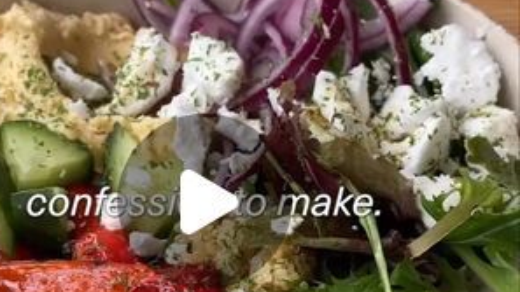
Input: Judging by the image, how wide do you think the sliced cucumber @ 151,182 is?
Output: 0.8 in
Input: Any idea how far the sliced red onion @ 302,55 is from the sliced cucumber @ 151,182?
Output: 3.1 in
